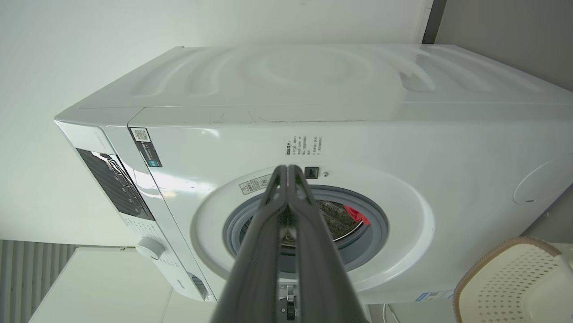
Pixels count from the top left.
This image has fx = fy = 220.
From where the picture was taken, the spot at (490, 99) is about 0.321 m away.
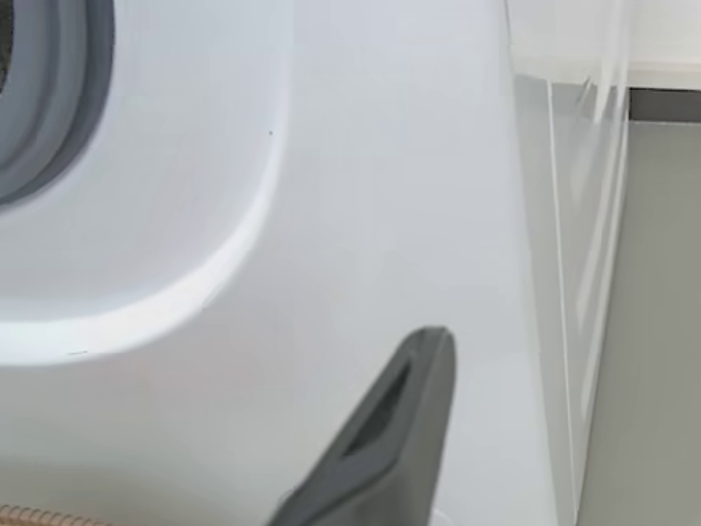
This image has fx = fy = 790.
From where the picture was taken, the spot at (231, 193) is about 0.346 m away.
